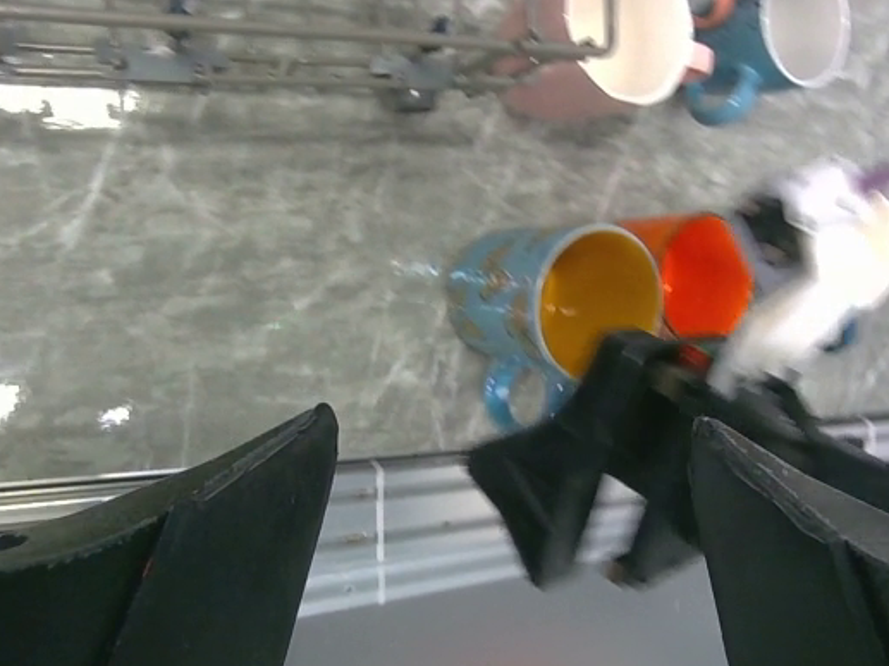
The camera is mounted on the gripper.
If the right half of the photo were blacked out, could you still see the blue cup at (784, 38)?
No.
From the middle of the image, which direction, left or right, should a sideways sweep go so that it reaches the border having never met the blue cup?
Left.
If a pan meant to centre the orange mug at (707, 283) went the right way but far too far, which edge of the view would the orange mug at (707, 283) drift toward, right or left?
Left.
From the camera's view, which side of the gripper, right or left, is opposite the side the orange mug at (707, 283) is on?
Left.
